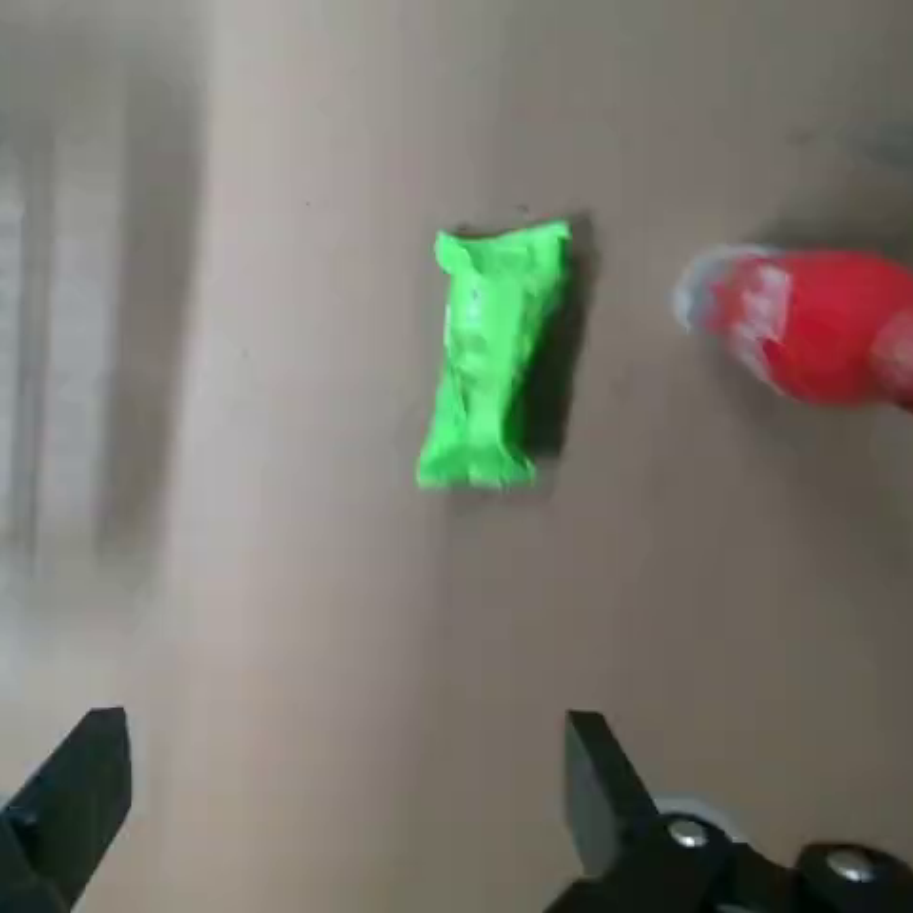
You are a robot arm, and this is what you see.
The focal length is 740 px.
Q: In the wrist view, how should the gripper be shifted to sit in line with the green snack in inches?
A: 2 to the right; 3 up
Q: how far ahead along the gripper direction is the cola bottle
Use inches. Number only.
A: 3
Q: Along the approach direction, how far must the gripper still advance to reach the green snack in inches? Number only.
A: 7
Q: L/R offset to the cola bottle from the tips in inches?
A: 6 to the right
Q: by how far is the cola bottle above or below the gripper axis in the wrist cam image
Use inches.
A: 3 up
